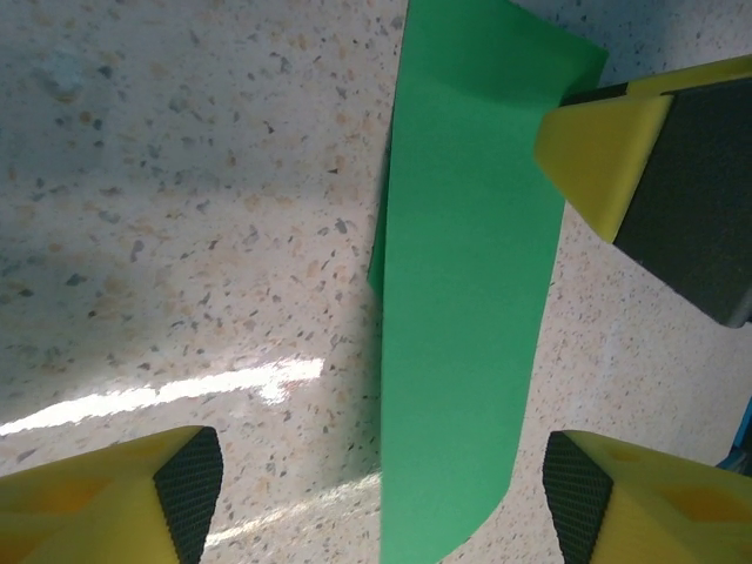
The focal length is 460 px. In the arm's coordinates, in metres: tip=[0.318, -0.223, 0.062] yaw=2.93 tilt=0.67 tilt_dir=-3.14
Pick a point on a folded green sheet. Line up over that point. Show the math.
Folded green sheet: at (470, 295)
Spot straight below the gripper: (273, 352)
Error right in the image ≈ 0.080 m
Error up in the image ≈ 0.001 m
Image right, in the arm's axes = (cos(yaw), sin(yaw)) = (cos(2.93), sin(2.93)) = (-0.978, 0.210)
Image up, in the arm's axes = (-sin(yaw), cos(yaw)) = (-0.210, -0.978)
Move = error right × image right + error up × image up = 0.080 × (-0.978, 0.210) + 0.001 × (-0.210, -0.978) = (-0.078, 0.016) m
Goal = tip + move = (0.318, -0.223) + (-0.078, 0.016) = (0.240, -0.207) m
Length of the move = √((-0.078)² + 0.016²) = 0.080 m
Lined up to begin with (within 0.02 m)? 0.080 ≥ 0.02, so no
